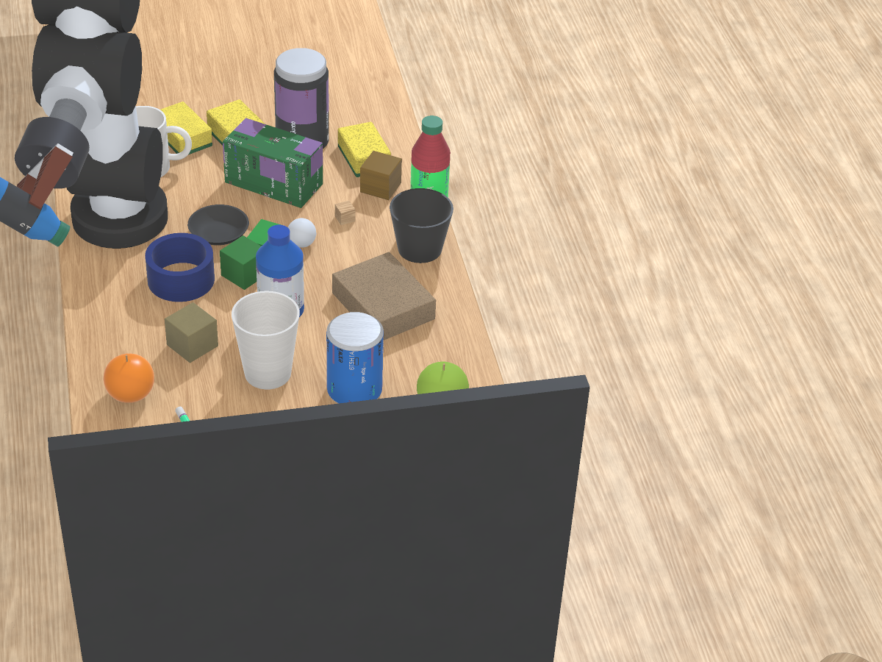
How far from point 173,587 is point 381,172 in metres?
0.818

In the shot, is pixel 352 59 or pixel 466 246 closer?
pixel 352 59

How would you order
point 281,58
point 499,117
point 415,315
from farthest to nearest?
point 499,117 > point 281,58 > point 415,315

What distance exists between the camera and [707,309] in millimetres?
3500

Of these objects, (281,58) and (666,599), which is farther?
(666,599)

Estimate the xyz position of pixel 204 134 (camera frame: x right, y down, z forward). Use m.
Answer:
(-0.366, -0.303, 2.702)

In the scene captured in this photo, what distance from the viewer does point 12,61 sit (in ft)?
13.310

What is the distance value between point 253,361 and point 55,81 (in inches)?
17.26

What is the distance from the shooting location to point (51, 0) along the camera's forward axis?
2.238m

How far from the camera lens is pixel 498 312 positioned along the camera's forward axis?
346.8 centimetres

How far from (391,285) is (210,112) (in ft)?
1.625

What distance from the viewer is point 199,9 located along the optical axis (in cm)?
301.8

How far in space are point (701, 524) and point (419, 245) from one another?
0.882 metres

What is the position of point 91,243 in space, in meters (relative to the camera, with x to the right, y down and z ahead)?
(-0.507, -0.126, 2.532)

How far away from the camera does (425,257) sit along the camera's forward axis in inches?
99.43

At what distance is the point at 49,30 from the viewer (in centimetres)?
224.9

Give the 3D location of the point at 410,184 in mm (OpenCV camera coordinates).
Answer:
(-45, -216, 2572)

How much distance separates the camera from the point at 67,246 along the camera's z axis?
2.532 metres

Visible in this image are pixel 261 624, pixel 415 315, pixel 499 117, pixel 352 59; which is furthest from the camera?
pixel 499 117

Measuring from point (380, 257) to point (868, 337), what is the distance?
1.354 meters

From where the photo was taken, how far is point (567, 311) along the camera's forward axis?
3.479 meters

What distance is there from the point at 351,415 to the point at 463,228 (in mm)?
1788
